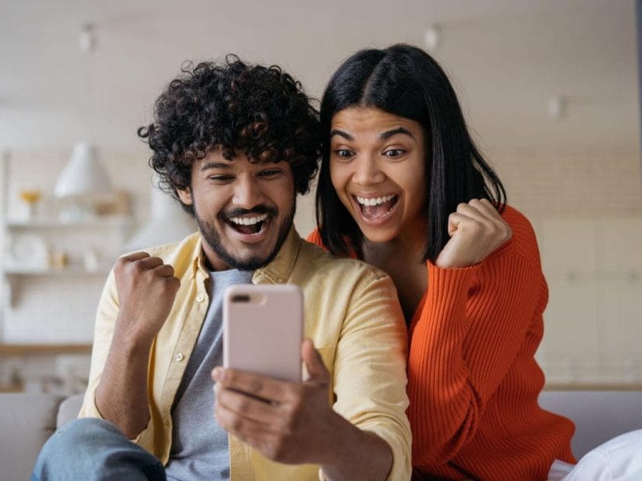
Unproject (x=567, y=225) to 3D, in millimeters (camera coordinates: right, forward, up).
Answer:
(2434, 8108, 148)

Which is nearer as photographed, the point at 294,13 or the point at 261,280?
the point at 261,280

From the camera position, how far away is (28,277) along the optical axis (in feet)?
26.3

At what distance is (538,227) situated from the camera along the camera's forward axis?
809 centimetres

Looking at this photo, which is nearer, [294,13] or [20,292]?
[294,13]

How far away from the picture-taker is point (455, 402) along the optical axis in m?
1.53

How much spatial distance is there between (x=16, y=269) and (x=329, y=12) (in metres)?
4.55

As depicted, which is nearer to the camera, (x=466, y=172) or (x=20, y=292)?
(x=466, y=172)

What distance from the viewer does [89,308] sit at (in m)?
7.99

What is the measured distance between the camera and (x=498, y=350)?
1.62 meters

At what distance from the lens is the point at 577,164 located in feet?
26.5

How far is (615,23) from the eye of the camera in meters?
4.77

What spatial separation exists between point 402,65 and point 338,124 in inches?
7.0

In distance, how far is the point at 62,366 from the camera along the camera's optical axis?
658 cm

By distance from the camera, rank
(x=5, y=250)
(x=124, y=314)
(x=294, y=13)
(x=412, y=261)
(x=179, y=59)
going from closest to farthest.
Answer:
(x=124, y=314)
(x=412, y=261)
(x=294, y=13)
(x=179, y=59)
(x=5, y=250)

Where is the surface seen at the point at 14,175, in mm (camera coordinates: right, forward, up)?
(-2982, 8008, 631)

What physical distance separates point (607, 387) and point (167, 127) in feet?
18.7

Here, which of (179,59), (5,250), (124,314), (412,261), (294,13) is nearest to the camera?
(124,314)

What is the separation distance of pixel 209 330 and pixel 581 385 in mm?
5433

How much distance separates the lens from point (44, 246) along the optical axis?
790 cm

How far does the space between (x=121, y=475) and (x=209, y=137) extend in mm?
668

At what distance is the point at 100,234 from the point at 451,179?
677cm

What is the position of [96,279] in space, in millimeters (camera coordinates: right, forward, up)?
(-2177, 7958, -383)
